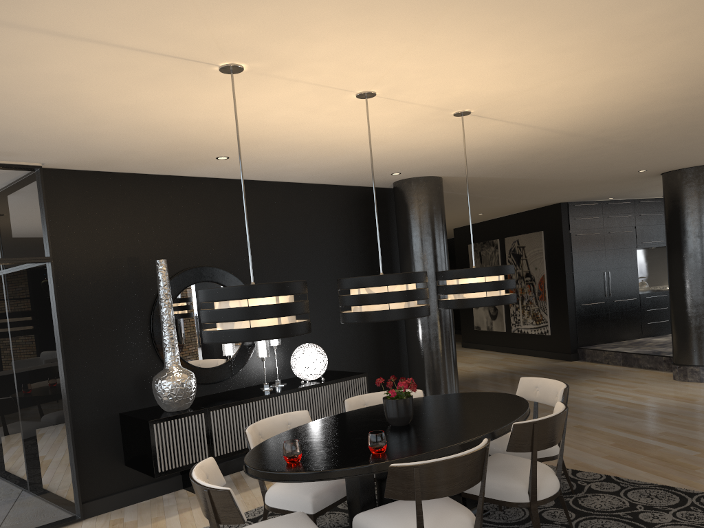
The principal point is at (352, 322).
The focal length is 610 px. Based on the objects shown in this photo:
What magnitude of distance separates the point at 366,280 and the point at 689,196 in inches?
242

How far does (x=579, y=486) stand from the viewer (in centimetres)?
446

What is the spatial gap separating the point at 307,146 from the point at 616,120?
2.43 m

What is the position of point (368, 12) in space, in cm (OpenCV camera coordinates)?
(7, -127, 249)

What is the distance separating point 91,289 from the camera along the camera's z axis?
15.9ft

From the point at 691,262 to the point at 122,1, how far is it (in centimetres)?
755

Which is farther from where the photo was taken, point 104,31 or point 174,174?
point 174,174

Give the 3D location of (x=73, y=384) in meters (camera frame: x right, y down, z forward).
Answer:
(-2.17, 0.49, 4.73)

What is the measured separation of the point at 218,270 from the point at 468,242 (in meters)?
8.70

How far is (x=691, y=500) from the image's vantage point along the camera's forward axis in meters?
4.02

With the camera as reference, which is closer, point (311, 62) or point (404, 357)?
point (311, 62)

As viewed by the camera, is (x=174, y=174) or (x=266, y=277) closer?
(x=174, y=174)

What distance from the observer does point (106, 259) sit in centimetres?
492

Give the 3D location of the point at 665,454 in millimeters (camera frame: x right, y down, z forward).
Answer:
(2609, 1105, 5057)

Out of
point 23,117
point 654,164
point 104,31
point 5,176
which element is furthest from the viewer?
point 654,164

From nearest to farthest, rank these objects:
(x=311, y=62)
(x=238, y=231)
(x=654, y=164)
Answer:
1. (x=311, y=62)
2. (x=238, y=231)
3. (x=654, y=164)

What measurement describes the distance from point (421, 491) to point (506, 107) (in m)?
2.69

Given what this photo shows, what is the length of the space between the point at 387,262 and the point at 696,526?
4258 mm

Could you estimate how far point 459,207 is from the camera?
9.73 metres

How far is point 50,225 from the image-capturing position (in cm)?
464

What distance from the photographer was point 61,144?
13.2 feet

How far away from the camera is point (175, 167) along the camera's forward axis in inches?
198

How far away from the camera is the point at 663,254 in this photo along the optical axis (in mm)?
11983
